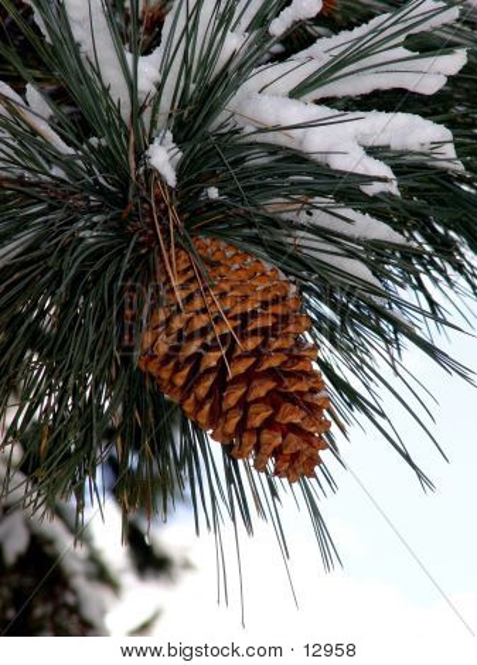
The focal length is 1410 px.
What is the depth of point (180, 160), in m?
0.608
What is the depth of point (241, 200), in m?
0.626
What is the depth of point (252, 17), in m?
0.619
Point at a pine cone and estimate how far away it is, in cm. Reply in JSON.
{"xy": [238, 358], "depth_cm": 60.3}
